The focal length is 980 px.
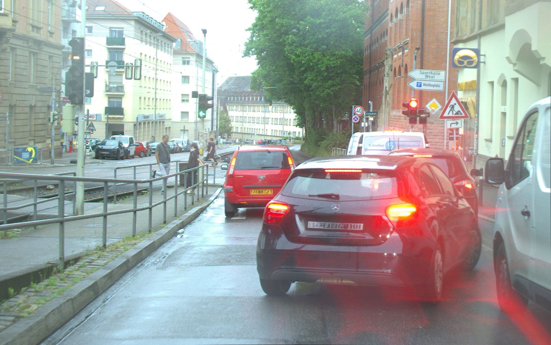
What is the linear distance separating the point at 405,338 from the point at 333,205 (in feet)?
5.02

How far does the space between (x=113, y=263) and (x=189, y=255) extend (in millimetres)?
2757

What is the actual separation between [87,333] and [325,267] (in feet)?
7.70

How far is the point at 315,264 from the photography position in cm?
922

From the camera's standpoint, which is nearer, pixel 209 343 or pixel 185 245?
pixel 209 343

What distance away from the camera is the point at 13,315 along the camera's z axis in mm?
7598

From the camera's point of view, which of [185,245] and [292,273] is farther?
[185,245]

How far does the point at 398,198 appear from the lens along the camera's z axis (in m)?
9.00

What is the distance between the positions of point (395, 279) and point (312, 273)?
778 millimetres

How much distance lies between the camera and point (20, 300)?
27.0ft

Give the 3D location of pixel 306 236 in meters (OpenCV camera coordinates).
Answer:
(0.31, 0.62, 9.21)

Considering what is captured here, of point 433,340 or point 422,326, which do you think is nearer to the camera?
point 433,340

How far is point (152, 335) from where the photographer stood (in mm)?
7919

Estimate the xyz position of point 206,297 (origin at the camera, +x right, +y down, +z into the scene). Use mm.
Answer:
(-673, 1281, 9915)

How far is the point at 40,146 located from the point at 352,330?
158ft

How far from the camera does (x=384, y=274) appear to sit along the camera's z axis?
350 inches

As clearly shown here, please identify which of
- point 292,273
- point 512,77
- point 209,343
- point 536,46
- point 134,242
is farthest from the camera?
point 512,77

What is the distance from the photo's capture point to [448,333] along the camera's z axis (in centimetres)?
815

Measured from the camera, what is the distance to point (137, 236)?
15936 millimetres

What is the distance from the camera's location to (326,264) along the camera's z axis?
9064 millimetres

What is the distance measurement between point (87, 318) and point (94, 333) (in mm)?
578

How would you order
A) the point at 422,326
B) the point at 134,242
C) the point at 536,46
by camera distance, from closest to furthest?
the point at 422,326, the point at 134,242, the point at 536,46

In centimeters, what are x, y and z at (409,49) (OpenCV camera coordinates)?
(896, -779, 6470)
